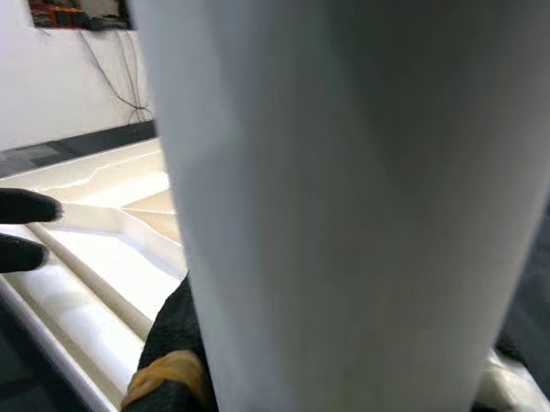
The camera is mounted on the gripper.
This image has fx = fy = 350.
In this image, the depth of pixel (70, 143) is roughly 62 cm.
In the comparison between the leg at (344, 206) and pixel (21, 265), the closer to the camera is the leg at (344, 206).
The estimated depth of pixel (341, 141) from the camera is 5 cm.
Along the camera's viewing axis, pixel (537, 127) is 5 cm out.
Measured from the camera, pixel (528, 15) is 4 cm away.
Pixel (240, 107) is at a depth of 5 cm.
The actual distance between the leg at (344, 206) and pixel (21, 265) is close to 29 cm.
